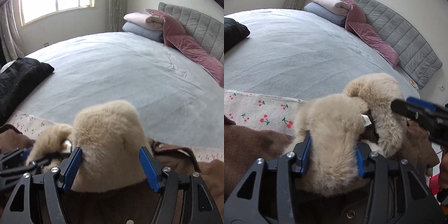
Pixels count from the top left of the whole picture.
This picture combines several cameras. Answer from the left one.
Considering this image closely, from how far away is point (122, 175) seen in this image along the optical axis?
4.64 inches

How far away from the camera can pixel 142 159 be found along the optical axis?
102mm

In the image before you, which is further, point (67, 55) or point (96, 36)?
point (96, 36)

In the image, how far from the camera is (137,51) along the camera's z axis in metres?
0.58

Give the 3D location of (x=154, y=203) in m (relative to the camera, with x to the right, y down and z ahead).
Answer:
(0.077, 0.158, 0.124)

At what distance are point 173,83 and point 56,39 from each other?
1881mm

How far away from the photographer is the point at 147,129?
0.25m

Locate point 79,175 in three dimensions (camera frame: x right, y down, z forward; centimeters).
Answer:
(-3.8, 7.3, 10.5)

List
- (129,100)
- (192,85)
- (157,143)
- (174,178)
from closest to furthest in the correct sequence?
1. (174,178)
2. (157,143)
3. (129,100)
4. (192,85)

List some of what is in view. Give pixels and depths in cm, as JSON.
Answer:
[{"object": "brown coat", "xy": [188, 172], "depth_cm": 15.1}, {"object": "bed", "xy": [119, 72], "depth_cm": 40.1}]

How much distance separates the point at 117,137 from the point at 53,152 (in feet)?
0.30

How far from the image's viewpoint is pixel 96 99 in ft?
1.01

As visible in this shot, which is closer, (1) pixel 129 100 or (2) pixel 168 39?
(1) pixel 129 100

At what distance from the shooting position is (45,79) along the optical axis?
14.82 inches

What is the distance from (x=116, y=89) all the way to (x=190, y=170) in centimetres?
30.7

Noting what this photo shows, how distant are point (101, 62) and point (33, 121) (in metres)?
0.37

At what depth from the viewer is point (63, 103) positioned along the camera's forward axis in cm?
29.4

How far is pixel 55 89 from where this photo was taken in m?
0.33
